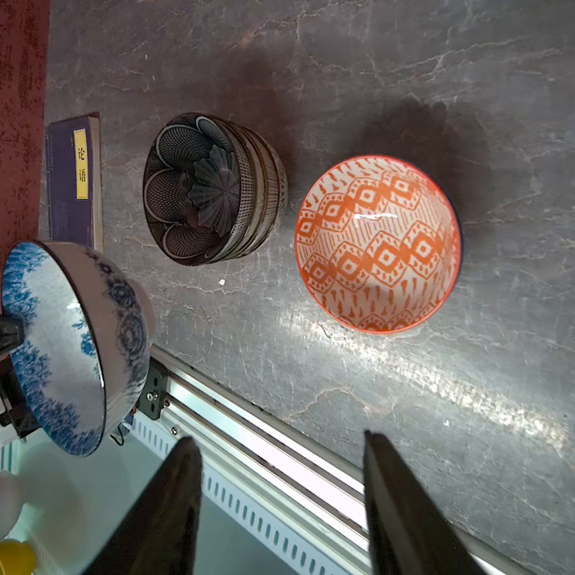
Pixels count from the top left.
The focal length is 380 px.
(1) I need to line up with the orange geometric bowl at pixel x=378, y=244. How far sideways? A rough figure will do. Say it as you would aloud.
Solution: Right: eight centimetres
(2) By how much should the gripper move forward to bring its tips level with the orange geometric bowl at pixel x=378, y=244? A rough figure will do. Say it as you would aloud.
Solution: Twenty-two centimetres
